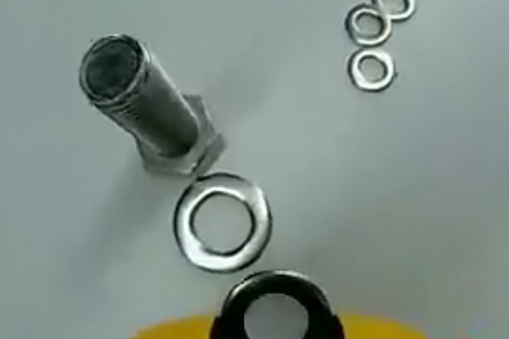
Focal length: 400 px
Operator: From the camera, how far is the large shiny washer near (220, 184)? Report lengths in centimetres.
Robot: About 14.8 centimetres
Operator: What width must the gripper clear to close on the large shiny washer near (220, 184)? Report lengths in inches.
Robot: About 1.4 inches
